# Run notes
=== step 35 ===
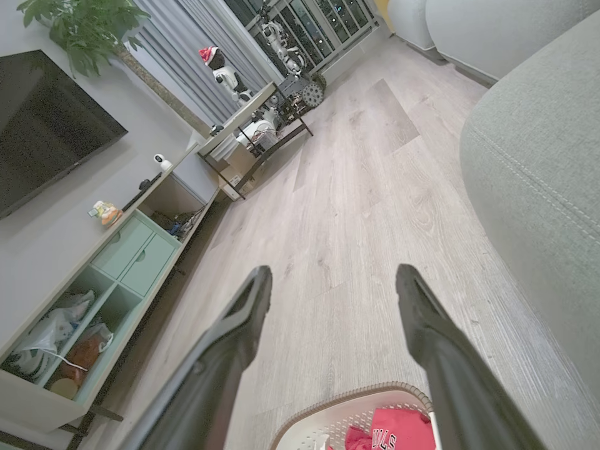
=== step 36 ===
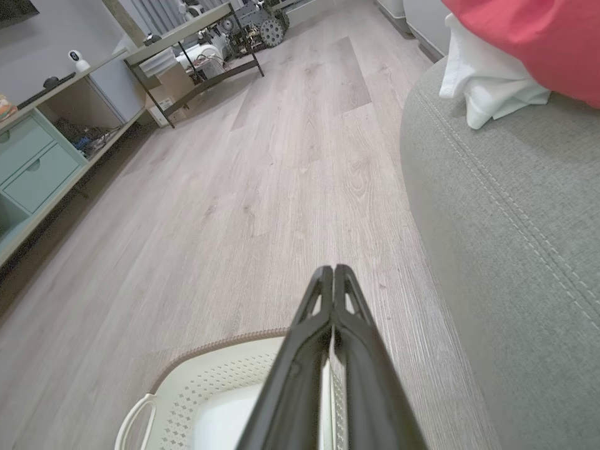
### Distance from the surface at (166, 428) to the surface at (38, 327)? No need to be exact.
0.9 m

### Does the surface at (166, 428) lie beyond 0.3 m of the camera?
Yes

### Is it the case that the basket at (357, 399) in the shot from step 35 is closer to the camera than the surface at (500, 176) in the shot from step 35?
No

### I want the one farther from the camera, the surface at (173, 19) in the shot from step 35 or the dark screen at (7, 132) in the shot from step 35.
The surface at (173, 19) in the shot from step 35

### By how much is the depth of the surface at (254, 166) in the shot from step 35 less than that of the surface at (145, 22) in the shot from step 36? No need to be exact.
0.5 m

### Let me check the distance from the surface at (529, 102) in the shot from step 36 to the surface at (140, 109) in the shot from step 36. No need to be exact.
2.5 m

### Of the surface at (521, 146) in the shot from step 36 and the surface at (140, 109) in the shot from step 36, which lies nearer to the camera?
The surface at (521, 146) in the shot from step 36

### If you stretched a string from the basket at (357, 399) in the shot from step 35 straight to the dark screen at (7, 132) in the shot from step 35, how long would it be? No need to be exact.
2.4 m

